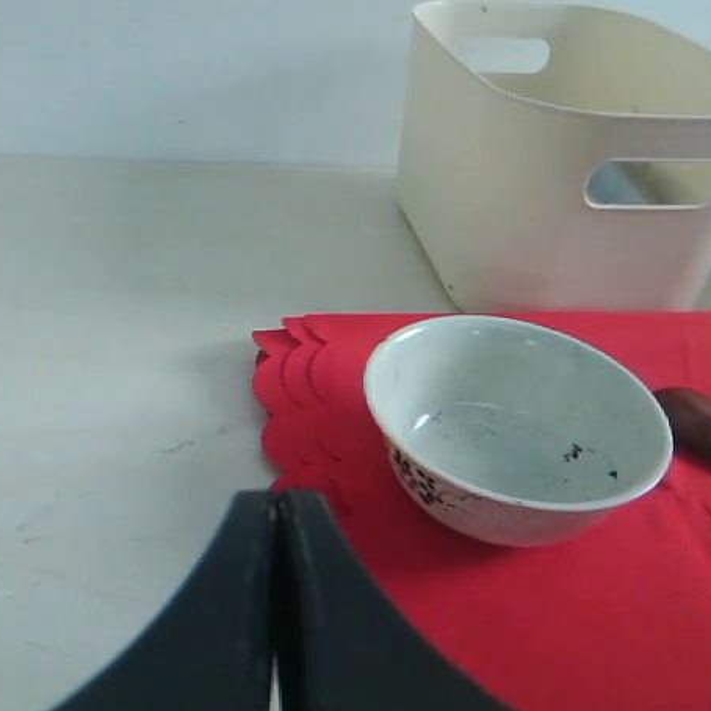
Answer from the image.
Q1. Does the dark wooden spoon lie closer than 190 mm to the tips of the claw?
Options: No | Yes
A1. No

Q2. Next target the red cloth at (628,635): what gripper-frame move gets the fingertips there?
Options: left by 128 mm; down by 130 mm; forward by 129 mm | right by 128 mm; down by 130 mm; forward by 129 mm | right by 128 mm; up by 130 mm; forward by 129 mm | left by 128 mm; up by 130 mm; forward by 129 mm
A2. right by 128 mm; down by 130 mm; forward by 129 mm

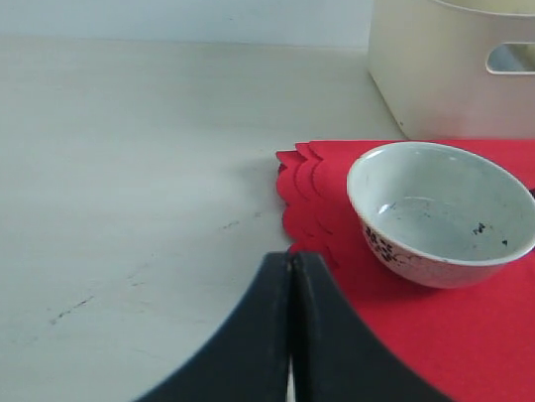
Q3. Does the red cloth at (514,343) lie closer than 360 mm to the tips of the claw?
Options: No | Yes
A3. Yes

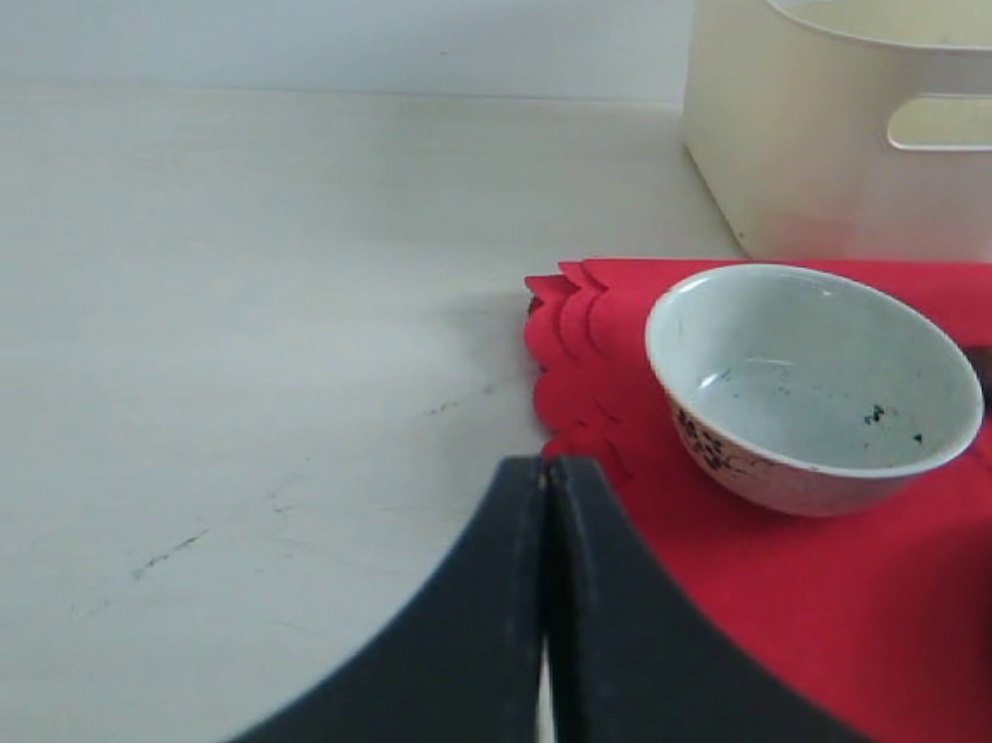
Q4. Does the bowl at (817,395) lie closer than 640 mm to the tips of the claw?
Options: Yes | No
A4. Yes

